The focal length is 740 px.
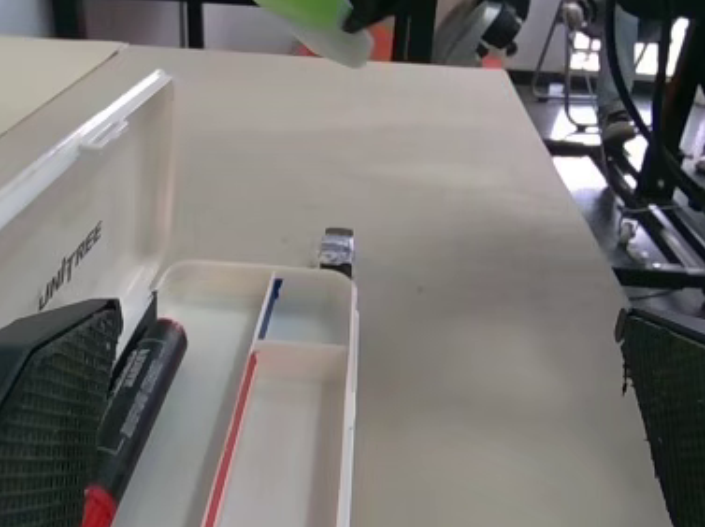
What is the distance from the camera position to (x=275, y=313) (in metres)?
0.35

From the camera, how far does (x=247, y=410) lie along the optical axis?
0.29 metres

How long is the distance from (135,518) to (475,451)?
12.9cm

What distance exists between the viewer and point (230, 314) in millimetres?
353

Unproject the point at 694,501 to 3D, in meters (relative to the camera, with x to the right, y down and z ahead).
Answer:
(0.039, 0.027, 0.083)

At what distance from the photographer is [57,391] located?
0.08 meters

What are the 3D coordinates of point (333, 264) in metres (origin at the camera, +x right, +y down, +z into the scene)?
(-0.010, 0.001, 0.392)

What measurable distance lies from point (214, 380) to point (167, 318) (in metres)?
0.03

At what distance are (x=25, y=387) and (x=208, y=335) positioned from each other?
27.2 centimetres

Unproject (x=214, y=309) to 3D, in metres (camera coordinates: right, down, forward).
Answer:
(-0.068, 0.022, 0.357)

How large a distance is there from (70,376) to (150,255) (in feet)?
0.83

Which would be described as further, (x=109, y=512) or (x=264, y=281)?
(x=264, y=281)

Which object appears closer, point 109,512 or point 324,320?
point 109,512

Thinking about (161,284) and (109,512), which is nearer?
(109,512)

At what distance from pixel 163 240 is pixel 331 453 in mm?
130

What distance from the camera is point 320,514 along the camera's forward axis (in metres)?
0.25

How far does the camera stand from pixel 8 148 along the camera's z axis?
539mm

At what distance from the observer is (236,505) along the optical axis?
0.25 metres

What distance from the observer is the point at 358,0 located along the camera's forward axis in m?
0.30

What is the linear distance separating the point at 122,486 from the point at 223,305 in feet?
0.43

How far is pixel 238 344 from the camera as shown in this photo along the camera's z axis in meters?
0.33
